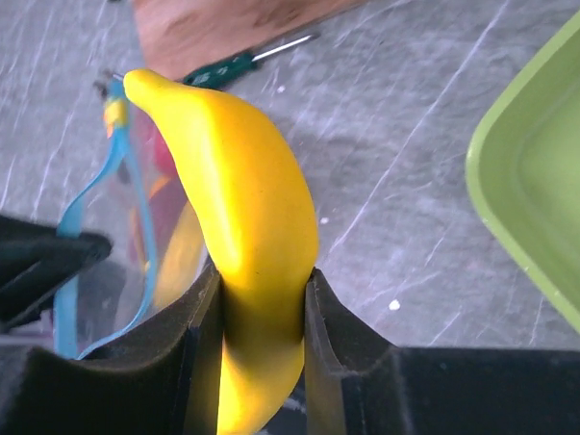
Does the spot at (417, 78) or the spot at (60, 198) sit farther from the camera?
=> spot at (60, 198)
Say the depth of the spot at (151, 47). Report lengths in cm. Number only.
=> 48.4
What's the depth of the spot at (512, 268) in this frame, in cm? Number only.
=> 35.4
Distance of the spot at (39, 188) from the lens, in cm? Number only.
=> 62.2
